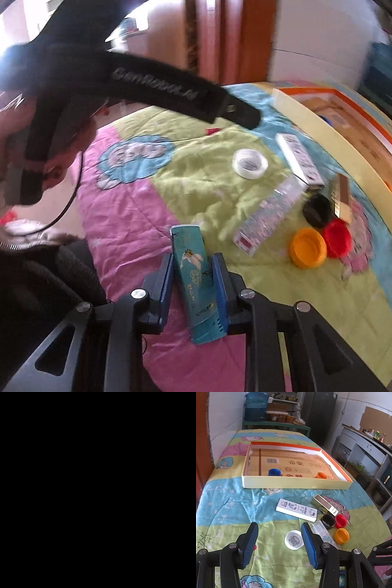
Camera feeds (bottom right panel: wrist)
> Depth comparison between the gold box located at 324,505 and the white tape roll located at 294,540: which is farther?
gold box
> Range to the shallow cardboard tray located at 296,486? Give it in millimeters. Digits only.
242
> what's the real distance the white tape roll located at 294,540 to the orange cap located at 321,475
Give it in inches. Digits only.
8.3
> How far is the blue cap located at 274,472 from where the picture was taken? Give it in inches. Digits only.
10.3
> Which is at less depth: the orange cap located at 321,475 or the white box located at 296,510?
white box
